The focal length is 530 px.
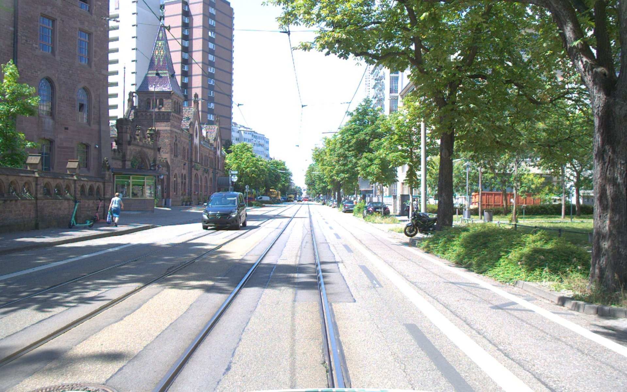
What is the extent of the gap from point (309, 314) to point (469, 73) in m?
15.5

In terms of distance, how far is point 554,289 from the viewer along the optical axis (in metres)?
9.34

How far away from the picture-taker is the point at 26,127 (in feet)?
107

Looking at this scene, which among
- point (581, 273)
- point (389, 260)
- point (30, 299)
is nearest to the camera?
point (30, 299)

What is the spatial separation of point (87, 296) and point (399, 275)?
5955mm

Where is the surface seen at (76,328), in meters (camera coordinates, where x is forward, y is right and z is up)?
(6.22, -2.85, -1.52)

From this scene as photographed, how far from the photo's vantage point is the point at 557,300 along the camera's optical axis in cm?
893

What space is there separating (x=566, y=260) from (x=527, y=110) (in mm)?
10214

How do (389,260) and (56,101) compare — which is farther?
(56,101)

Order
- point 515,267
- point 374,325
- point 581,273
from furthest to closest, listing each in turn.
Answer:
1. point 515,267
2. point 581,273
3. point 374,325

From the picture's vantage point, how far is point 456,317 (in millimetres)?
7203

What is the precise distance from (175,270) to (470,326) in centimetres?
679

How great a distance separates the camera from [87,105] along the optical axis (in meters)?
37.5

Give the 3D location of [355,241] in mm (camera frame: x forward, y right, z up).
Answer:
(20213, 1401, -1783)

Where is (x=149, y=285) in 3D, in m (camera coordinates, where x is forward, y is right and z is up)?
(9.40, -3.01, -1.58)

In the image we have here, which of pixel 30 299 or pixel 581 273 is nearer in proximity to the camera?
pixel 30 299

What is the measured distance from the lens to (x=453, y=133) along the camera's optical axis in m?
20.4

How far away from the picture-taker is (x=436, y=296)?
28.9 feet

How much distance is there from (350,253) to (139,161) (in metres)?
38.7

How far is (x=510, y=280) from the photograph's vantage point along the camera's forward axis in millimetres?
10835

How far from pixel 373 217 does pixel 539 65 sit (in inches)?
960

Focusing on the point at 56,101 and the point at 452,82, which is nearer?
the point at 452,82

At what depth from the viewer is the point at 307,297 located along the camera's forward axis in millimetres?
8484
